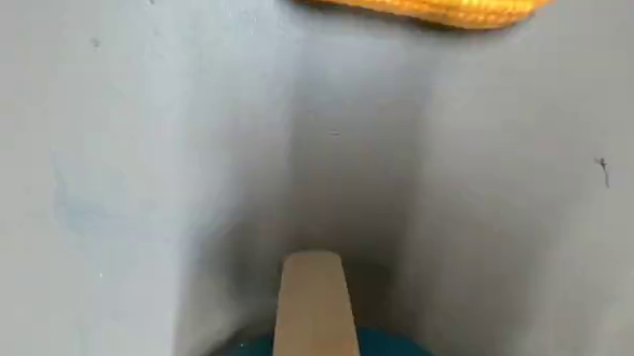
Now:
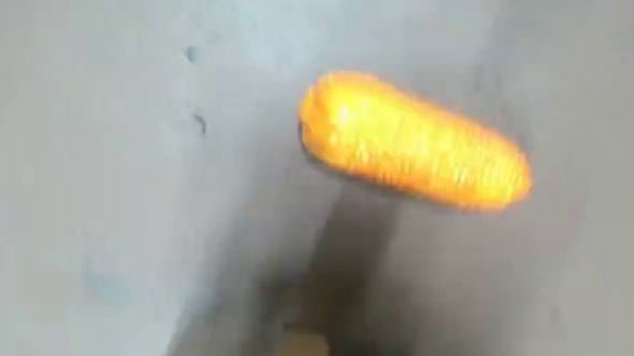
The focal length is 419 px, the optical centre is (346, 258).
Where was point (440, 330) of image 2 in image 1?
[476, 198]
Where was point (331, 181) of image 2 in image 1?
[315, 31]
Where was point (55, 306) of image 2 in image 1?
[44, 245]
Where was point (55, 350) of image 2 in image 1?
[58, 295]
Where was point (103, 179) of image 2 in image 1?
[53, 79]
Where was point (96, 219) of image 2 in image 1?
[60, 131]
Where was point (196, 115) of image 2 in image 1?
out of view
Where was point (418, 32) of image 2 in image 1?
out of view
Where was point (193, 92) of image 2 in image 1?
out of view
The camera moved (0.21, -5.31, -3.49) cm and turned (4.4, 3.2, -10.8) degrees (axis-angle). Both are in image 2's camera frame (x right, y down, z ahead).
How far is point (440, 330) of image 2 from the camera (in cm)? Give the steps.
Same point in image 1: (476, 198)
Lens distortion: small
Without the rotation = (476, 198) rotated by (-4.4, -3.2, 10.8) degrees = (456, 254)
Parallax in y = 254 − 330 = -76 px
Pixels from centre = 254 − 258 = -4 px
Depth = (focal length × move down − pixels from centre × move ahead) ÷ parallax = (419 × (-5.31) − (-4) × (-3.49)) ÷ (-76) = (-2224.89 − 13.96) ÷ (-76) = -2238.85 ÷ (-76) = 29.5 cm
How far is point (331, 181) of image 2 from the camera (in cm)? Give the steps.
Same point in image 1: (315, 31)
Lens distortion: small
Without the rotation = (315, 31) rotated by (-4.4, -3.2, 10.8) degrees = (332, 66)
Parallax in y = 66 − 181 = -115 px
Pixels from centre = 66 − 258 = -192 px
Depth = (focal length × move down − pixels from centre × move ahead) ÷ parallax = (419 × (-5.31) − (-192) × (-3.49)) ÷ (-115) = (-2224.89 − 670.08) ÷ (-115) = -2894.97 ÷ (-115) = 25.2 cm
